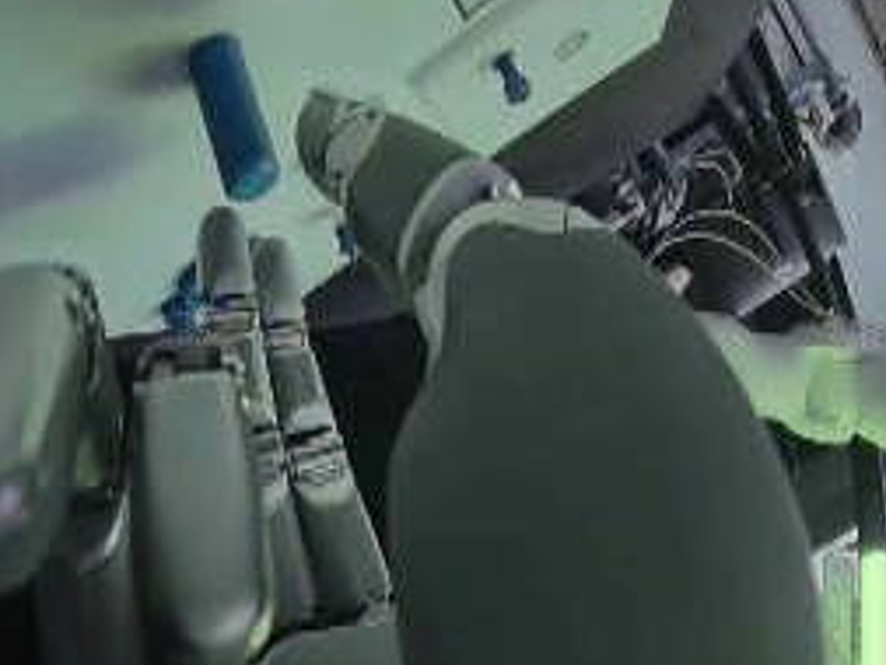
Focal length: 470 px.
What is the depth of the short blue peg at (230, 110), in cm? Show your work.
Actual size ≈ 4.5 cm
Endpoints: (207, 36), (257, 197)
Size in pixels = √((257 − 207)² + (197 − 36)²) = 169 px
Depth = focal length × actual size ÷ size in pixels = 470 × 4.5 ÷ 169 = 12.5 cm
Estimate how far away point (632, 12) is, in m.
0.242
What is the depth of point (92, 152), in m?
0.140
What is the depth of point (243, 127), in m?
0.117
